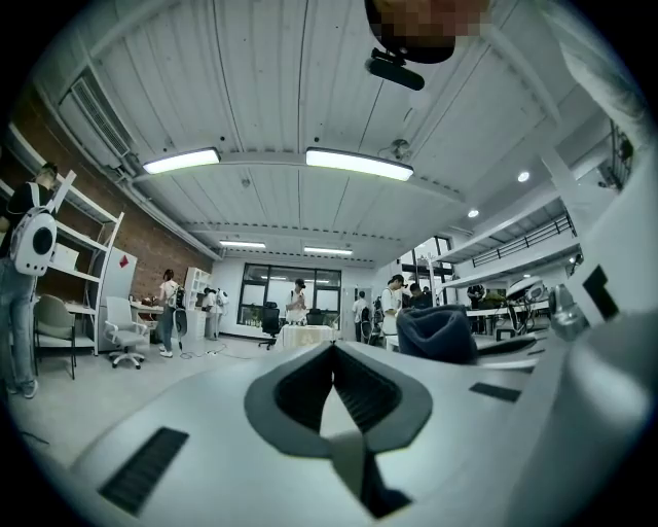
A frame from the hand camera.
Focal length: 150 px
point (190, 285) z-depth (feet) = 12
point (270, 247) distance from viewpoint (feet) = 16
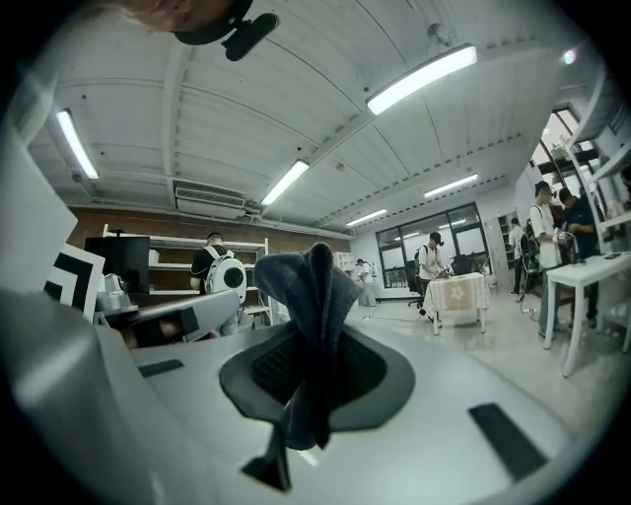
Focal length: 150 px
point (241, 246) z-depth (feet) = 9
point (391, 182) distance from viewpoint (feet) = 10
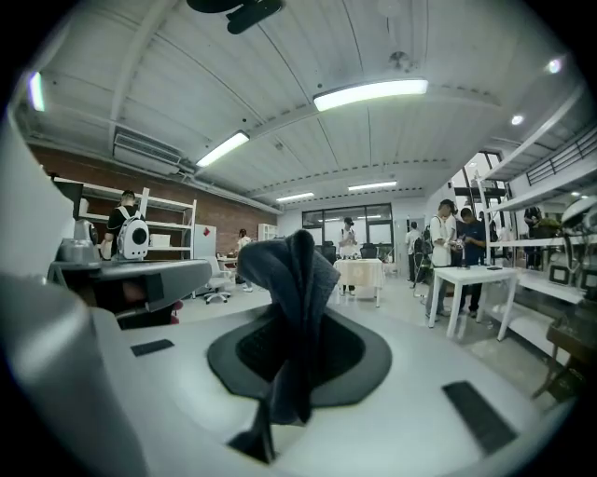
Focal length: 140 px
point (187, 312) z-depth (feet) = 6
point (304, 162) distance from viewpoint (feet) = 10
